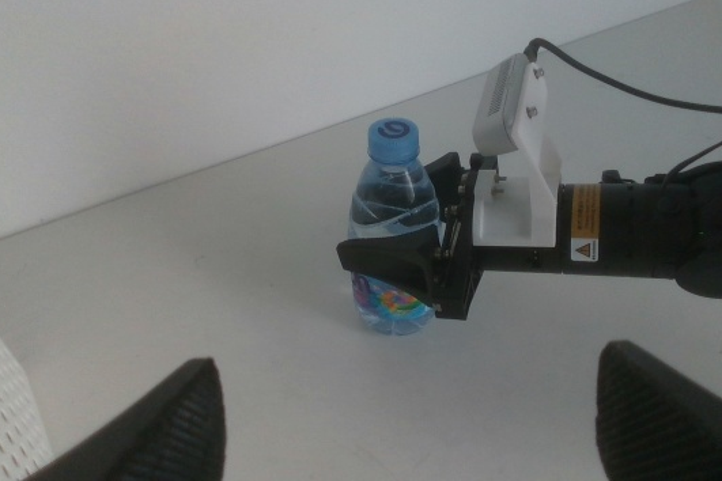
The blue cap at 392,133 — how much sideways and how much up or down to line up in centimetres? Just the number. Count left and up as positive.
Answer: 0.6, 0.1
distance left right from fingers to the bottle at 394,207 in centimetres? Just the number. Positive means left.
Answer: 0.5
How deep is the blue cap at 392,133 relative to the fingertips, in the gripper's pointing direction in centimetres? Just the number.
Answer: 25.2
